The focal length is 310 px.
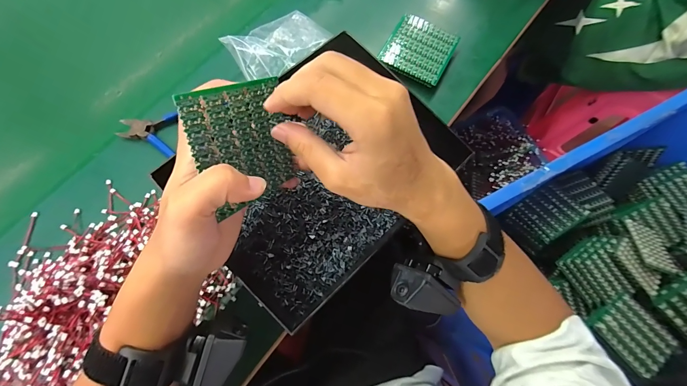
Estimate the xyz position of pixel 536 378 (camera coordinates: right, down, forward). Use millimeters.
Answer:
(153, 148, 249)

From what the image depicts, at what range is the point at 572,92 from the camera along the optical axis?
105.6 centimetres

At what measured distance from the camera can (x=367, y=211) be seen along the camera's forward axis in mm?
321

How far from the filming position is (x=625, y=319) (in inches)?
16.84

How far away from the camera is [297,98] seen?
179mm

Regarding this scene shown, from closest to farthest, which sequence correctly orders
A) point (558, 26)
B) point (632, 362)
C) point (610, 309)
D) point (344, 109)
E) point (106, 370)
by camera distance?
point (344, 109) < point (106, 370) < point (632, 362) < point (610, 309) < point (558, 26)

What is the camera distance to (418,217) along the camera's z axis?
216 millimetres

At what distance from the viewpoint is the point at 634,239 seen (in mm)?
500

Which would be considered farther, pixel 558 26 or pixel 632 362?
pixel 558 26

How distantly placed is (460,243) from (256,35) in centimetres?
34.0

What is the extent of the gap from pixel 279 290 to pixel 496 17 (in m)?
0.53

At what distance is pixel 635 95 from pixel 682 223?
0.43 m

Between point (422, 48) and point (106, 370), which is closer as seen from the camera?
point (106, 370)

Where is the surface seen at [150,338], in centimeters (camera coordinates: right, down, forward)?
(-13.0, 9.8, 21.1)

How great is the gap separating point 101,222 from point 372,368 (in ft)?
1.30

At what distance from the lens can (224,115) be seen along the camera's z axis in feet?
0.66

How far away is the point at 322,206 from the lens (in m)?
0.32

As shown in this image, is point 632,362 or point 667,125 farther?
point 667,125

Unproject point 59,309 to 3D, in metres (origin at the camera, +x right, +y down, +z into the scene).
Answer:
(-0.257, 0.105, 0.283)

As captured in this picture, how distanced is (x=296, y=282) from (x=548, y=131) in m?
1.04

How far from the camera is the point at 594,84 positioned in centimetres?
77.6

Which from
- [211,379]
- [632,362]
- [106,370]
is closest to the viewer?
[106,370]

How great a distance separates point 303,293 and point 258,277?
47 millimetres
